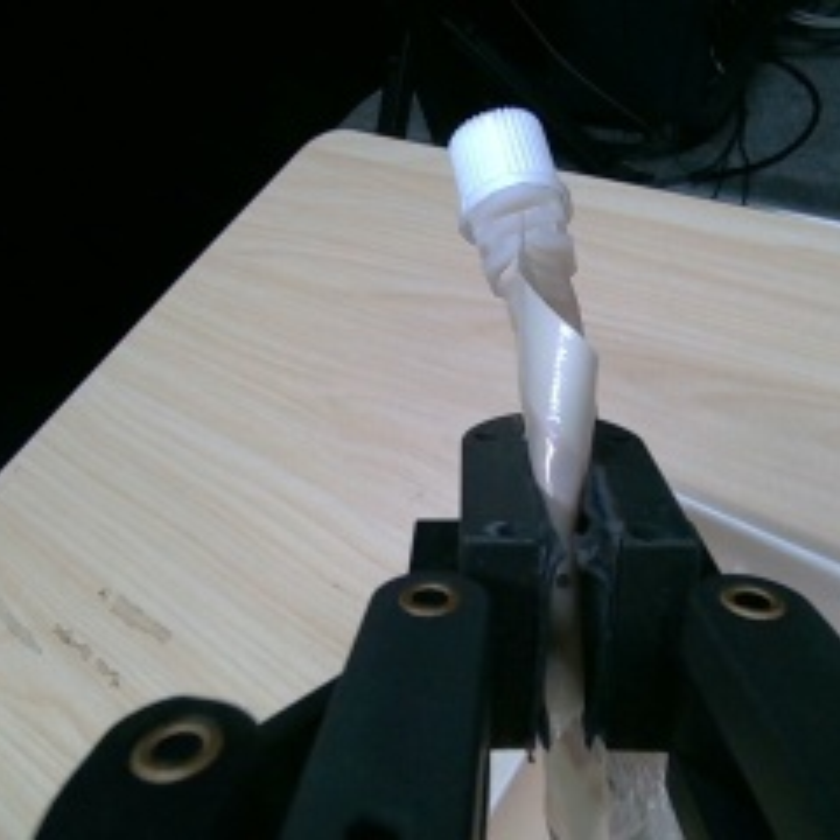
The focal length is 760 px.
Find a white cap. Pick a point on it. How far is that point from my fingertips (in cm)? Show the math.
Where the fingertips would meet: pixel (528, 464), depth: about 11.2 cm
White cap: pixel (498, 145), depth: about 12.2 cm
Ahead = object depth - fingertip depth = 12.2 - 11.2 = 1.0 cm
Right of the fingertips: about -0.4 cm
Down from the fingertips: about -5.0 cm
Total distance = sqrt(ahead^2 + right^2 + down^2) = sqrt(1.0^2 + (-0.4)^2 + (-5.0)^2) = 5.1 cm
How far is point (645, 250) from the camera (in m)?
0.374
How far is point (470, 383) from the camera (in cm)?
35.7
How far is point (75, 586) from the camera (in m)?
0.353
